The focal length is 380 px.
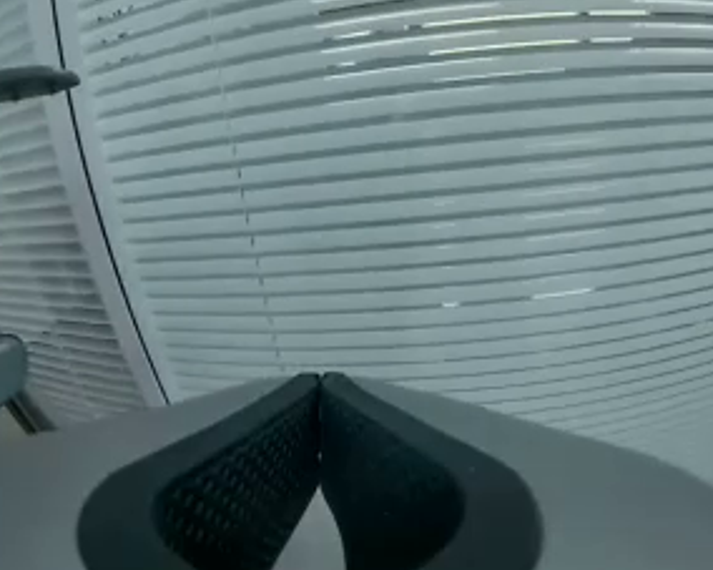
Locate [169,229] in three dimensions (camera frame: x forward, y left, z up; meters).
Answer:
(0.327, 0.174, 0.047)

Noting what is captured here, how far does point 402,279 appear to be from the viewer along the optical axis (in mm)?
330

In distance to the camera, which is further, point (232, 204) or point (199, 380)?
point (199, 380)

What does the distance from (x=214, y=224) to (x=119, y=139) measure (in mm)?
120

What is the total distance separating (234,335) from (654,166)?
1.346ft

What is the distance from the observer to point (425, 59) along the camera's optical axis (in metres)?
0.237

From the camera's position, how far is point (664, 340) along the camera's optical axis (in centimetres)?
34.0

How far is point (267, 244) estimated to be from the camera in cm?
32.5

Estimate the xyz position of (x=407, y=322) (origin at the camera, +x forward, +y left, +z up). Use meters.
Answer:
(0.352, -0.047, -0.035)

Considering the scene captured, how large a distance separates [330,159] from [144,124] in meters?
0.168

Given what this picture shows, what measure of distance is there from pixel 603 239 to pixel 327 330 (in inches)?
10.16

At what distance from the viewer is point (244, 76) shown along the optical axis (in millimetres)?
253

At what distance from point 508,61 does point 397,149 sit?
0.105m

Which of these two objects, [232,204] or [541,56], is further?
[232,204]

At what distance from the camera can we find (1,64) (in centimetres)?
24.9

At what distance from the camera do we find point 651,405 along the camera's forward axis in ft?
1.264

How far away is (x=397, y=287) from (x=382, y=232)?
0.177ft

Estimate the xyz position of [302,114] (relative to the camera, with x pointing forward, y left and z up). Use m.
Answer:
(0.266, 0.041, 0.129)

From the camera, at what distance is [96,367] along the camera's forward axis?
438 millimetres

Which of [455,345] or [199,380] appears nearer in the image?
[455,345]

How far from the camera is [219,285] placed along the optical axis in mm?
352
